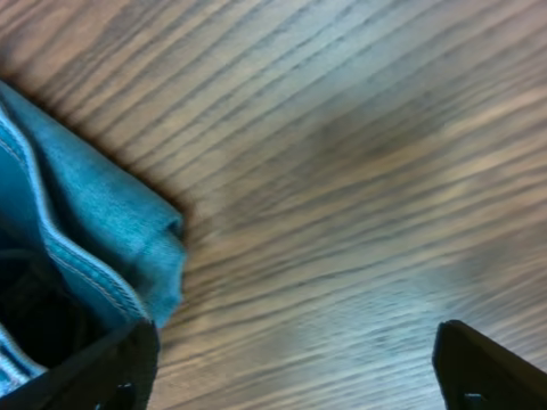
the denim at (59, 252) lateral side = Left.
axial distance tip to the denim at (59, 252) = 0.039 metres.
